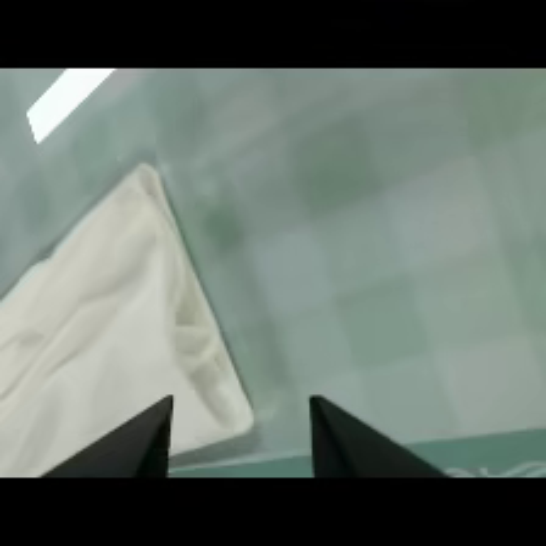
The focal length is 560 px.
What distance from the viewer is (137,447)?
148 mm

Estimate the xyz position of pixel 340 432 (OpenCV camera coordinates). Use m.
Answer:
(0.030, 0.037, 0.160)

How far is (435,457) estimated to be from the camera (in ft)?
0.903

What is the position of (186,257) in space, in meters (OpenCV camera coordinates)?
(-0.031, -0.029, 0.346)

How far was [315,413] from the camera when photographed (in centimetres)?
18.4

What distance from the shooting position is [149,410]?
0.176 meters

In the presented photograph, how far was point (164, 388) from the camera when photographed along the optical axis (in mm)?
383

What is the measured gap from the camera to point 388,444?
15.1cm

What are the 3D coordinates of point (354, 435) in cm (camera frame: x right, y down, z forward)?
(3.3, 3.7, 15.8)

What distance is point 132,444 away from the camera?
0.149 m

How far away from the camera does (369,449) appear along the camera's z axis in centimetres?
14.7

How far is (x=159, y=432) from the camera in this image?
0.168 metres
